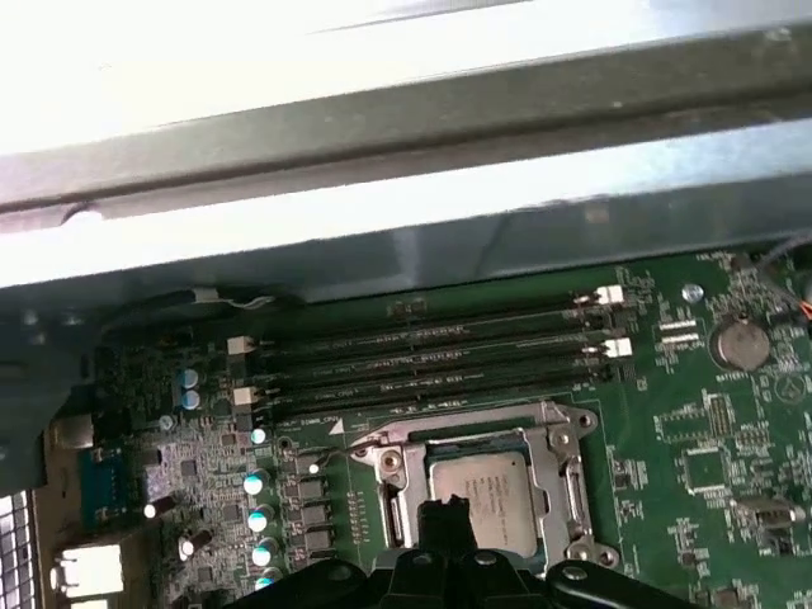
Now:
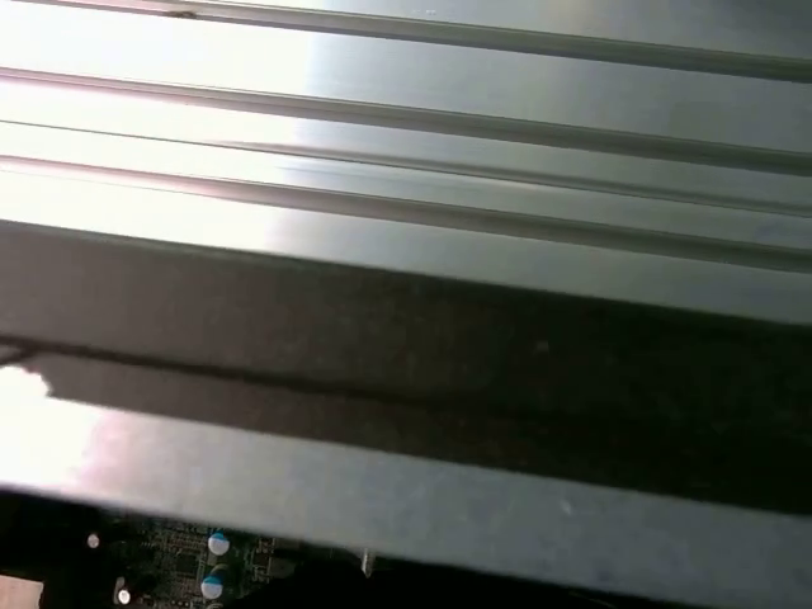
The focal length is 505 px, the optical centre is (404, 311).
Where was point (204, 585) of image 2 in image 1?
[251, 521]
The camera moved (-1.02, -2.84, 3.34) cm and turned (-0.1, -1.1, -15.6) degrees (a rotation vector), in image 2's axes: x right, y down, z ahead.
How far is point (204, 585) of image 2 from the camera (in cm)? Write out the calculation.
Match in image 1: (251, 521)
Lens distortion: small
Corrected for the turn = (251, 521) rotated by (0.1, 1.1, 15.6) degrees = (211, 471)
Parallax in y = 471 - 585 = -114 px
Pixels from centre = 471 - 311 = 160 px
Depth = (focal length * move down - pixels from centre * move ahead) / parallax = (505 * (-2.84) - 160 * 3.34) / (-114) = (-1434.2 - 534.4) / (-114) = -1968.6 / (-114) = 17.3 cm
